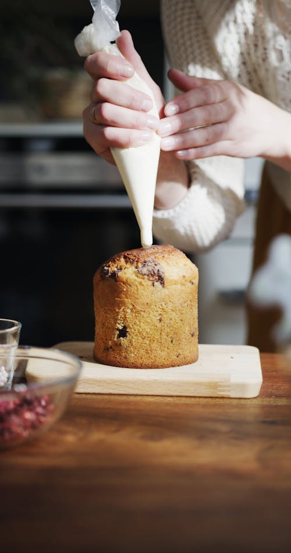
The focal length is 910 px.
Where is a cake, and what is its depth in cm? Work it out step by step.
Location: (146, 309)
Endpoints: (139, 367), (153, 246)
Span in the image = sqrt((153 - 139)^2 + (367 - 246)^2) = 122 px
True span: about 11.3 cm
Distance = focal length * true span / span in the image = 910 * 11.3 / 122 = 84.3 cm
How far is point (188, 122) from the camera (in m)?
0.90
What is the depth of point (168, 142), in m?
0.89
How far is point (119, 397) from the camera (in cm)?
79.5
